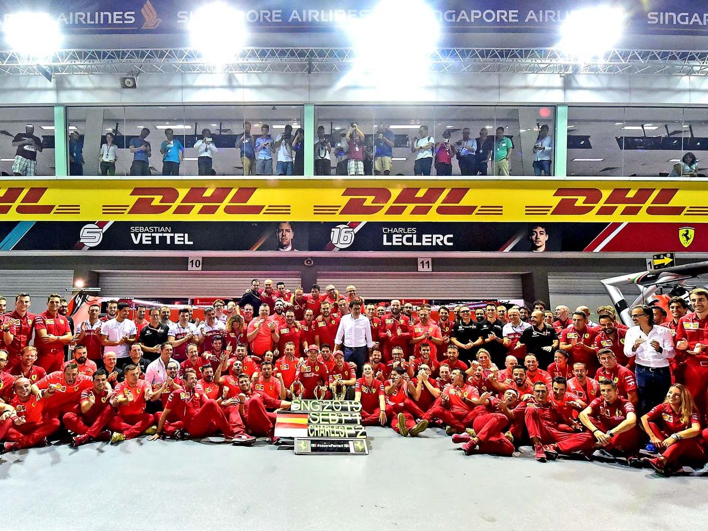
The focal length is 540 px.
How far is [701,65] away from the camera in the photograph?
1262cm

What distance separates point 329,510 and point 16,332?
17.0ft

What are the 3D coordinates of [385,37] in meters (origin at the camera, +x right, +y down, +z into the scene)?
(0.59, -4.35, 10.45)

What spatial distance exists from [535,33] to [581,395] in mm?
6659

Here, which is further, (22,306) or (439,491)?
(22,306)

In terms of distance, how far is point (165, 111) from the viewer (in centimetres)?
1296

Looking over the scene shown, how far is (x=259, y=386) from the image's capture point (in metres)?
7.63

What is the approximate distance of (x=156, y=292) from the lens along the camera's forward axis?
42.8ft

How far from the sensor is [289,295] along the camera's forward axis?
1036 cm

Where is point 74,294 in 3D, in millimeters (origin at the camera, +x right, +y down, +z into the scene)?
(-6680, 694, 12370)

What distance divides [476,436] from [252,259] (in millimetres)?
7723

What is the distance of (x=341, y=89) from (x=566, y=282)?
7.24 meters

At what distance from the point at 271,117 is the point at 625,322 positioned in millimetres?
8829

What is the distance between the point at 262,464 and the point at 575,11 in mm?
9279

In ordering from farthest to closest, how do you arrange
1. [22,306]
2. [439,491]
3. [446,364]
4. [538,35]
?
[538,35] → [446,364] → [22,306] → [439,491]

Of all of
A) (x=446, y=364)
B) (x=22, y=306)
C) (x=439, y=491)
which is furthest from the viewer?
(x=446, y=364)

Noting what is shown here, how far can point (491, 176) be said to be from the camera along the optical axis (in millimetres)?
13199

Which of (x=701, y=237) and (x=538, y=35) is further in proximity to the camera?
(x=701, y=237)

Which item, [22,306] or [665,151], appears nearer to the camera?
[22,306]

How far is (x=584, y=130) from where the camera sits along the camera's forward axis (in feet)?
45.2

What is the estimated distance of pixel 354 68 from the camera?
1275cm

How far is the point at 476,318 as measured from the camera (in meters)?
9.90

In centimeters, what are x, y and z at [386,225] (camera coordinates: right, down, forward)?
(74, -95, 1303)
